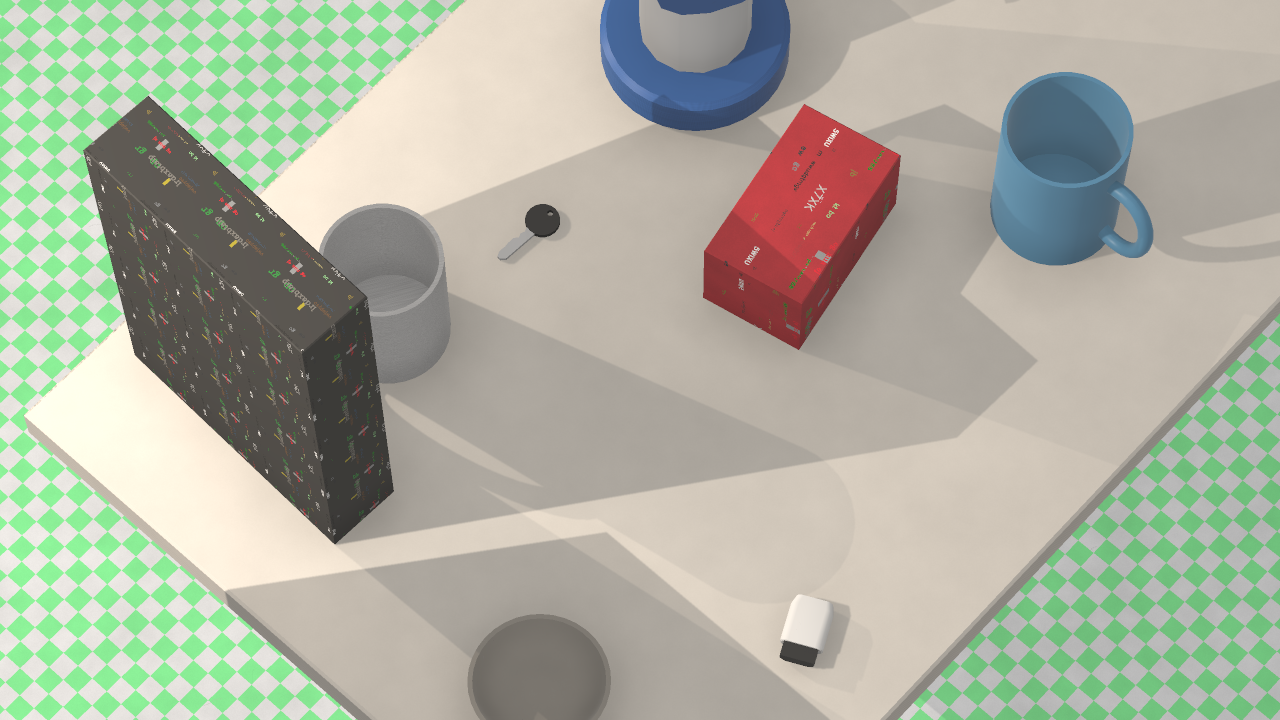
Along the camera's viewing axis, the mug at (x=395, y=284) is 281 cm out.
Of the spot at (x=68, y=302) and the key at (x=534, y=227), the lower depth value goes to the key at (x=534, y=227).
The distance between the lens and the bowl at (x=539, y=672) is 269 cm.
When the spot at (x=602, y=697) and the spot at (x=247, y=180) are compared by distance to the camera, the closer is the spot at (x=602, y=697).
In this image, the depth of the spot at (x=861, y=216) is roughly 276 cm.
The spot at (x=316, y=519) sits 272 cm from the camera.
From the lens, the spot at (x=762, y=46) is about 284 cm away.
